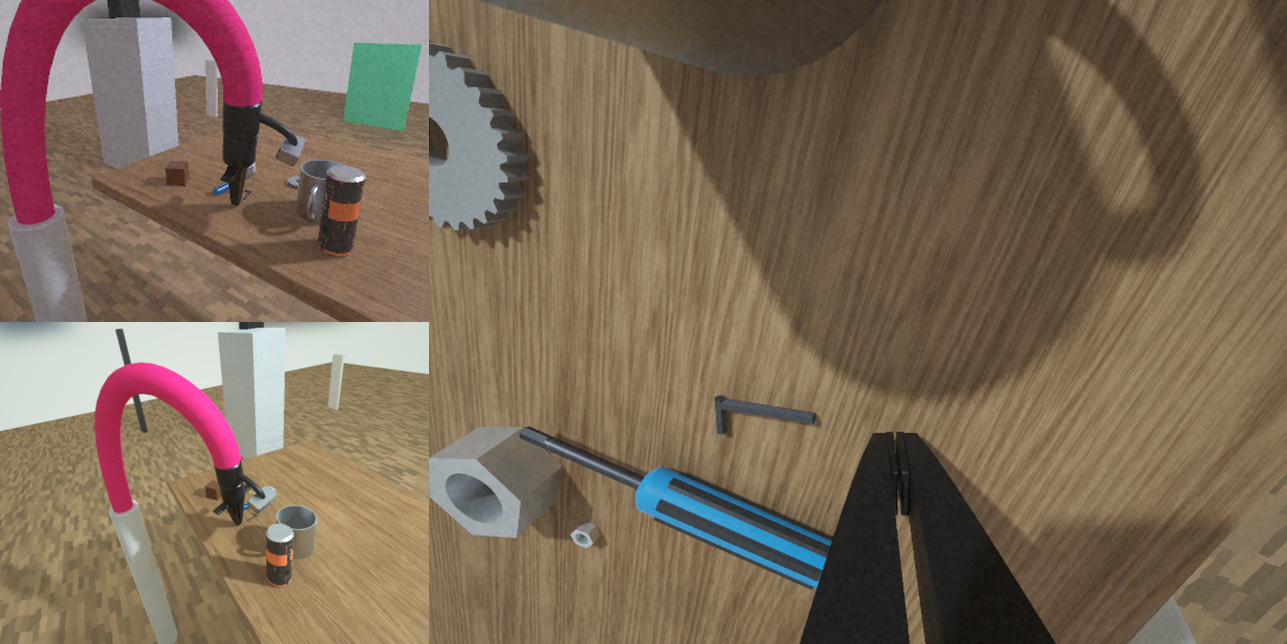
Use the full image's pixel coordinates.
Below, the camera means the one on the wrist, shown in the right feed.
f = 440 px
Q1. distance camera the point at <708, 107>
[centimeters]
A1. about 12 cm

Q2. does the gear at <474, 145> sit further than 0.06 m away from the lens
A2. yes

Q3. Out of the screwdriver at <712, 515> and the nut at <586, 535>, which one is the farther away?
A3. the nut

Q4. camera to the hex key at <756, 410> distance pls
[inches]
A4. about 6 in

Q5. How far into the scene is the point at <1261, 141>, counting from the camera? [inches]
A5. about 4 in

